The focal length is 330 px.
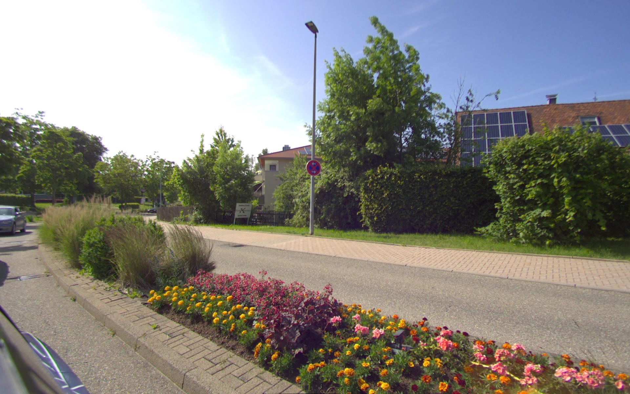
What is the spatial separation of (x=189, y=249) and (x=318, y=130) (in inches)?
339

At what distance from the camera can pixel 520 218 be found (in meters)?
8.83

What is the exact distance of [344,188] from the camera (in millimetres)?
14171

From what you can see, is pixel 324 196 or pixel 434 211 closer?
pixel 434 211

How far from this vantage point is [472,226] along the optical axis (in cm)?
1106

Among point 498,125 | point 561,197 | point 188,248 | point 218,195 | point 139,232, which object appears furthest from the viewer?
point 498,125

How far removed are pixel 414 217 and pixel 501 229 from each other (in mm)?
2817

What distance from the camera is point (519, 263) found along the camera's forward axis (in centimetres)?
725

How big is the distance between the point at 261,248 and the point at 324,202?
4087 mm

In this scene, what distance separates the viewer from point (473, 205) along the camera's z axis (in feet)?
35.4

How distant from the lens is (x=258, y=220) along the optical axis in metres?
20.2

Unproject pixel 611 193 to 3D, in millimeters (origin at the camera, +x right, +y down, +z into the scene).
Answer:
(7215, -60, 7835)

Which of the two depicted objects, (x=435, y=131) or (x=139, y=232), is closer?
(x=139, y=232)

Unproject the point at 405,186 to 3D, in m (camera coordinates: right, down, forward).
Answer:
(3.32, -0.34, 11.40)

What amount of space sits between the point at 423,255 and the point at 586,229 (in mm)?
3995

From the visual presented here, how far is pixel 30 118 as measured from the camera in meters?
53.6

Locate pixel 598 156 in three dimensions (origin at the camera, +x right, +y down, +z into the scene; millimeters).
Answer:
(6851, -909, 7775)

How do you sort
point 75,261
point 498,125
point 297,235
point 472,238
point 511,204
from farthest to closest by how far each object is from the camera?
point 498,125, point 297,235, point 472,238, point 511,204, point 75,261

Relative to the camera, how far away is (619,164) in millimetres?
7710

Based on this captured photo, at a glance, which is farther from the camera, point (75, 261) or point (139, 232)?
point (75, 261)

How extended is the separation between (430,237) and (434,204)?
1105mm

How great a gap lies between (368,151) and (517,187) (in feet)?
17.6

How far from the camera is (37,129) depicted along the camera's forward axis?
5504 centimetres
